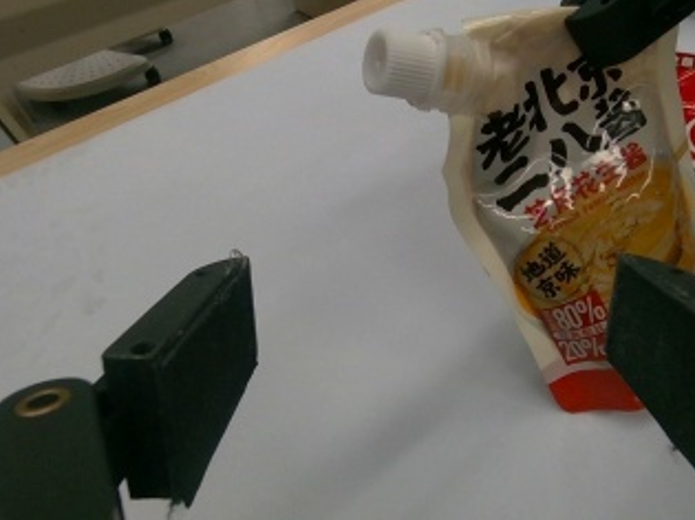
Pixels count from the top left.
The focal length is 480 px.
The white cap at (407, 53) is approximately 2 centimetres in width.
